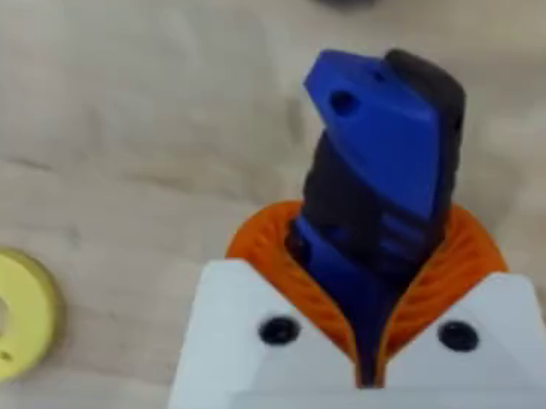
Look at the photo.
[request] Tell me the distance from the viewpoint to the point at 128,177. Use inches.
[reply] ~15.5 in
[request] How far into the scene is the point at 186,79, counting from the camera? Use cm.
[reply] ~38.0 cm
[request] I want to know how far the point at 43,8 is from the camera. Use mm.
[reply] ~381 mm
